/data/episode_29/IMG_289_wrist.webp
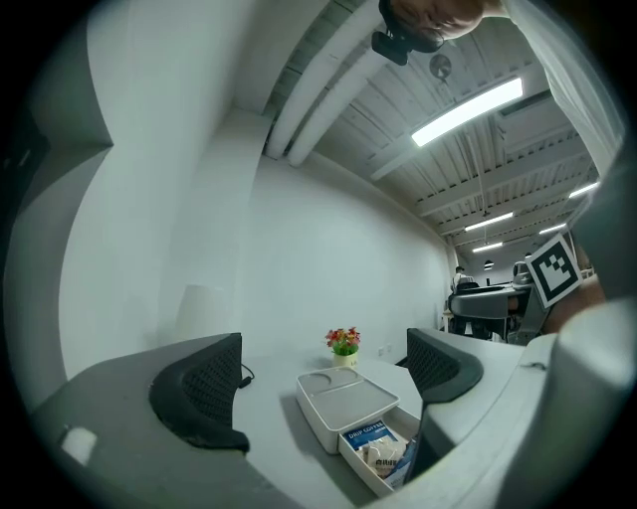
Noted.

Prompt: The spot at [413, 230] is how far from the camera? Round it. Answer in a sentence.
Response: The spot at [413, 230] appears at a camera distance of 2.6 m.

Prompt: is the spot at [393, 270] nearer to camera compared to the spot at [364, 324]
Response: No

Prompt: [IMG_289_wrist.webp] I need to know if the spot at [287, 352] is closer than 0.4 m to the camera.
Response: No

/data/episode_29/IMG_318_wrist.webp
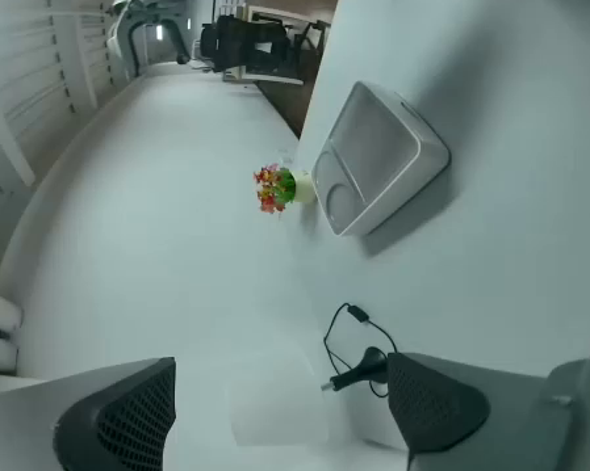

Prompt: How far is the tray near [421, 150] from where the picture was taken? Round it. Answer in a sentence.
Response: The tray near [421, 150] has a depth from the camera of 0.2 m.

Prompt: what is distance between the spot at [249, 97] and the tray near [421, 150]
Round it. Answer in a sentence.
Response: A straight line from the spot at [249, 97] to the tray near [421, 150] would be 3.5 m long.

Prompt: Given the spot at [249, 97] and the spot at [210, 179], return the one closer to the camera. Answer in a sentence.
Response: Out of the spot at [249, 97] and the spot at [210, 179], closest to the camera is the spot at [210, 179].

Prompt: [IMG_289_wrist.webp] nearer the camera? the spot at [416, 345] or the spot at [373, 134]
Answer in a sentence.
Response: Looking at the spot at [416, 345] and the spot at [373, 134], the camera sits closer to the spot at [416, 345].

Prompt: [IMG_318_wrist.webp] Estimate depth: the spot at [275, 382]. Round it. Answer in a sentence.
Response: The estimated depth of the spot at [275, 382] from the camera is 0.3 m.

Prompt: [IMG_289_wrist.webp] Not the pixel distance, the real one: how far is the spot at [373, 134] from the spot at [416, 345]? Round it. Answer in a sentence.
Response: The vector from the spot at [373, 134] to the spot at [416, 345] has a length of 2.2 m.

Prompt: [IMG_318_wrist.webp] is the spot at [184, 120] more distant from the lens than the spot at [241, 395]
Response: Yes

